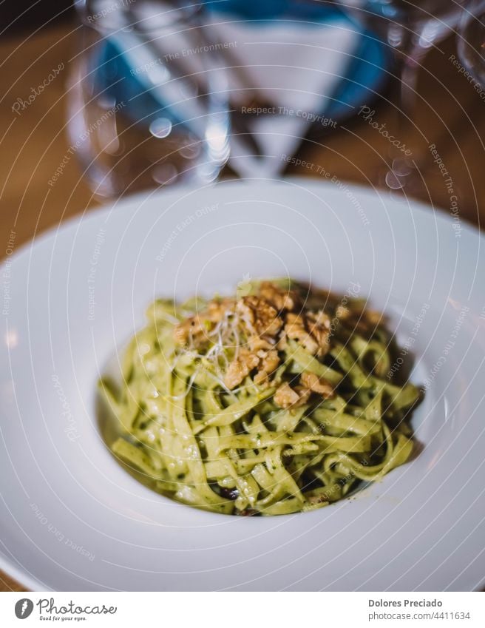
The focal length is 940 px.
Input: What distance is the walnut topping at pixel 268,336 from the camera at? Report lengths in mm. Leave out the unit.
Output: 464
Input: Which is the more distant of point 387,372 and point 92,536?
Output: point 387,372
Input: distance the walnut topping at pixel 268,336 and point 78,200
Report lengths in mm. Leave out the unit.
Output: 212
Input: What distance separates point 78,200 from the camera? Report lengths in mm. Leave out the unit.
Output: 616
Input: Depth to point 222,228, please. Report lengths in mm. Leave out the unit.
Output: 552
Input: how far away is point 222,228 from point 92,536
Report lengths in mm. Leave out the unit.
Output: 210
